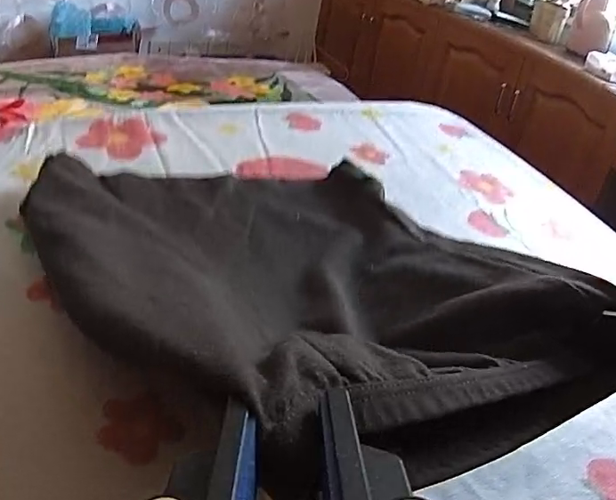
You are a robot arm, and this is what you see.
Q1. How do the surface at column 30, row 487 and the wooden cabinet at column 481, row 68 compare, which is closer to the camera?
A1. The surface at column 30, row 487

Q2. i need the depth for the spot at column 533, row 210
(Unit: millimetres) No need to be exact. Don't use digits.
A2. Four hundred thirty millimetres

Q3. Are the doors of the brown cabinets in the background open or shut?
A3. Shut

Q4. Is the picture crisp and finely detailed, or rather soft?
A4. Rather soft

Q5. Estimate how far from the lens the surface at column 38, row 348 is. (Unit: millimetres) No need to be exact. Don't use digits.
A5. Two hundred twenty-one millimetres

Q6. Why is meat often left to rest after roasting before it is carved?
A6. Resting helps the meat hold on to its juices when it is cut.

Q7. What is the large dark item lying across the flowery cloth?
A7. It is a dark piece of clothing that looks like a pair of shorts or trousers.

